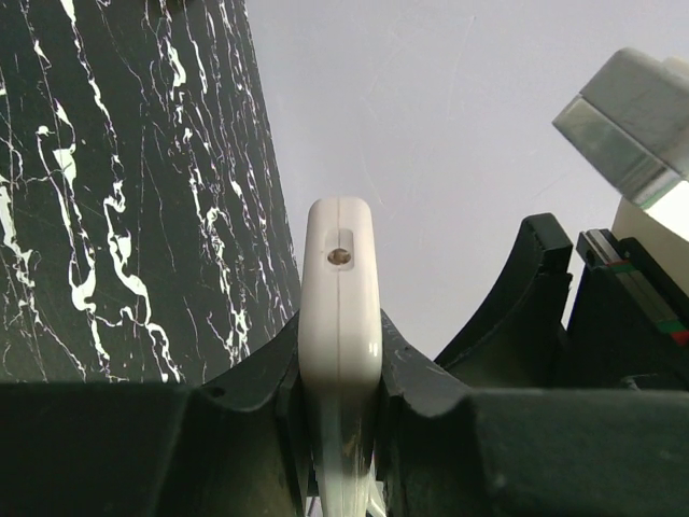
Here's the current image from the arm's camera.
### distance camera the surface at (x=636, y=329)
119 mm.

### Which of these is closer to the viewer: the surface at (x=201, y=135) or the surface at (x=470, y=72)?
The surface at (x=201, y=135).

### Depth to the surface at (x=658, y=41), please.
609 mm.

### Depth-wise, the surface at (x=343, y=451) or the surface at (x=145, y=183): which comes first?
The surface at (x=343, y=451).

### Where along the depth axis is the surface at (x=62, y=263), counting from the camera?
227 mm.

